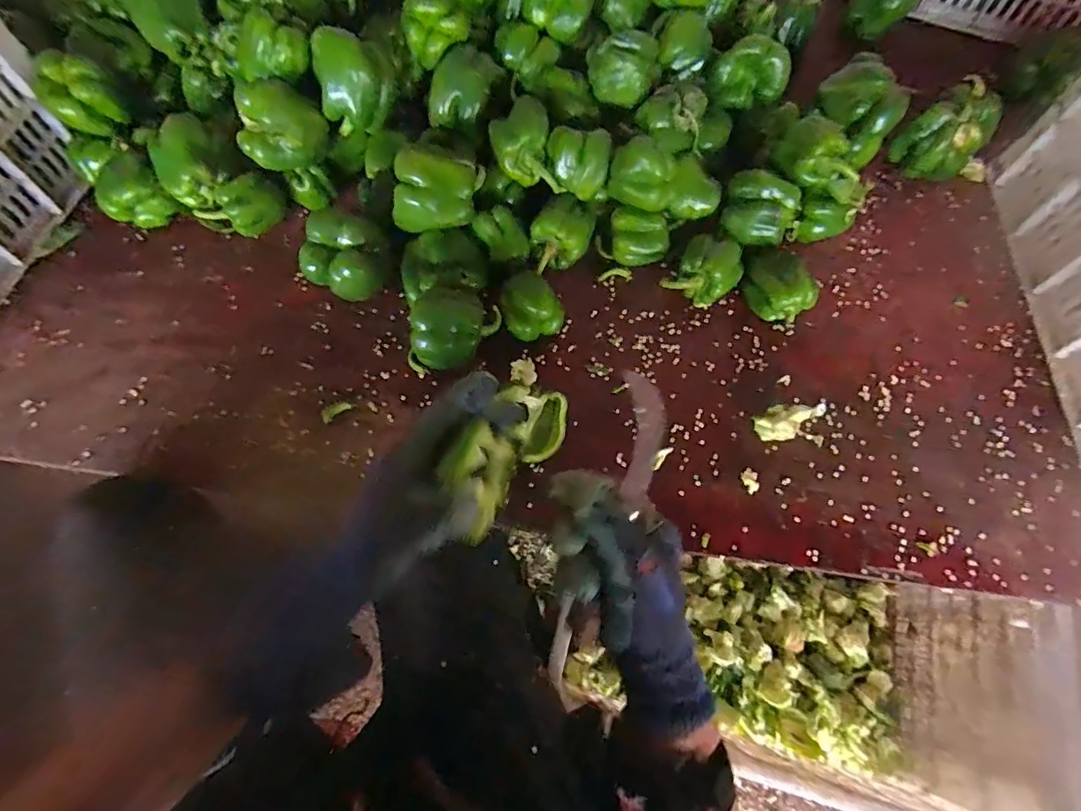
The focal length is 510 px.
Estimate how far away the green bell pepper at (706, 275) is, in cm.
56.1
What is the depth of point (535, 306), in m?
0.508
